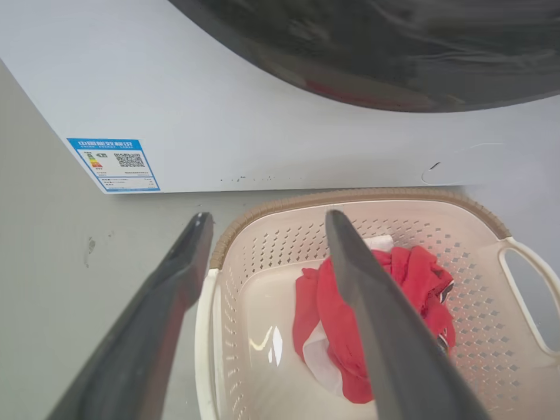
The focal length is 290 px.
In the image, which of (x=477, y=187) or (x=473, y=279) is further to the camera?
(x=477, y=187)

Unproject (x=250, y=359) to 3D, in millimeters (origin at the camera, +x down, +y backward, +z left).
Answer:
(178, -347, 35)

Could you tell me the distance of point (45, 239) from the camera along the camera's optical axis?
1.302 ft

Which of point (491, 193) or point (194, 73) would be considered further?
point (491, 193)

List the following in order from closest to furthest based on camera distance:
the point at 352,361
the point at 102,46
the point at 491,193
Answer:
1. the point at 102,46
2. the point at 352,361
3. the point at 491,193

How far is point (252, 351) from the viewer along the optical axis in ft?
1.155

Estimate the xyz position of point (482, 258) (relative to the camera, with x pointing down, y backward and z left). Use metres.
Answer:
(0.053, -0.315, -0.221)

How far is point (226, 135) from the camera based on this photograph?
1.038 feet

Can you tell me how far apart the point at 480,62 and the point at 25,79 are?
1.199ft

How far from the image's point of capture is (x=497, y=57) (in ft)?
0.696

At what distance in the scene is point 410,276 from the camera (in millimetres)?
330

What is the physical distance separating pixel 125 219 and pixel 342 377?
0.359 meters

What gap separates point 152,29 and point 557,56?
0.311m

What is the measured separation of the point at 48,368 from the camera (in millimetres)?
331

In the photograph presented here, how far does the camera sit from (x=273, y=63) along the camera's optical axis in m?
0.201

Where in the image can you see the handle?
(206, 328)

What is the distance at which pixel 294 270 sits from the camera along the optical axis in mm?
393
